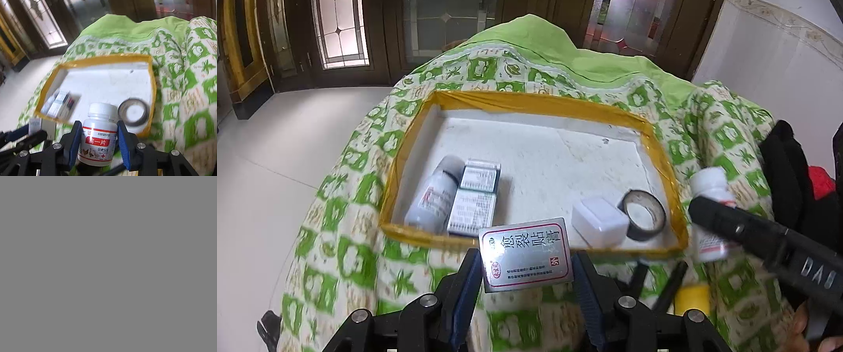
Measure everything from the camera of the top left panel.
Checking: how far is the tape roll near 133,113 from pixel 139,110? 1.3 cm
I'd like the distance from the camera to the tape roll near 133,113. 23.0 cm
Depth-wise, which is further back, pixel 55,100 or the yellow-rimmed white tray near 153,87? Pixel 55,100
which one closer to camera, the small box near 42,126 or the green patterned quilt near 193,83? The green patterned quilt
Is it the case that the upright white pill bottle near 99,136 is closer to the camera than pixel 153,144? Yes
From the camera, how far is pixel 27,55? 221.6 cm
